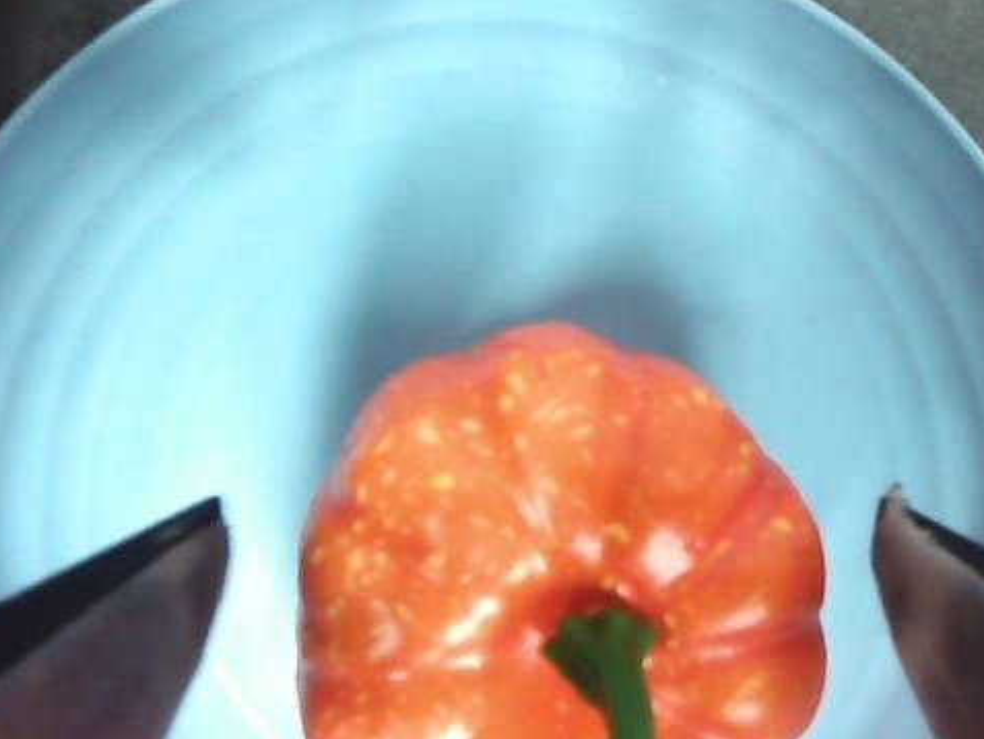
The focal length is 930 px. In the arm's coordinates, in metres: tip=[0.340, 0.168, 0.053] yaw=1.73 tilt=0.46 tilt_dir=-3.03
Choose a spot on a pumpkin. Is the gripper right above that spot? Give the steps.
Pumpkin: at (560, 583)
Going straight down, the gripper lands at: (554, 521)
Error right in the image ≈ 0.000 m
Error up in the image ≈ -0.005 m
Image right, in the arm's axes = (cos(yaw), sin(yaw)) = (cos(1.73), sin(1.73)) = (-0.159, 0.987)
Image up, in the arm's axes = (-sin(yaw), cos(yaw)) = (-0.987, -0.159)
Move = error right * image right + error up * image up = 0.000 * (-0.159, 0.987) + (-0.005) * (-0.987, -0.159) = (0.005, 0.001) m
Goal = tip + move = (0.340, 0.168) + (0.005, 0.001) = (0.345, 0.169) m
Length of the move = sqrt(0.005^2 + 0.001^2) = 0.005 m
Lined up (within 0.02 m)? 0.005 < 0.02, so yes
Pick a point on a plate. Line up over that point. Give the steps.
Plate: at (500, 162)
Going straight down, the gripper lands at: (554, 521)
Error right in the image ≈ -0.010 m
Error up in the image ≈ 0.062 m
Image right, in the arm's axes = (cos(yaw), sin(yaw)) = (cos(1.73), sin(1.73)) = (-0.159, 0.987)
Image up, in the arm's axes = (-sin(yaw), cos(yaw)) = (-0.987, -0.159)
Move = error right * image right + error up * image up = -0.010 * (-0.159, 0.987) + 0.062 * (-0.987, -0.159) = (-0.060, -0.020) m
Goal = tip + move = (0.340, 0.168) + (-0.060, -0.020) = (0.280, 0.148) m
Length of the move = sqrt((-0.060)^2 + (-0.020)^2) = 0.063 m
Already lined up (within 0.02 m)? 0.063 >= 0.02, so no
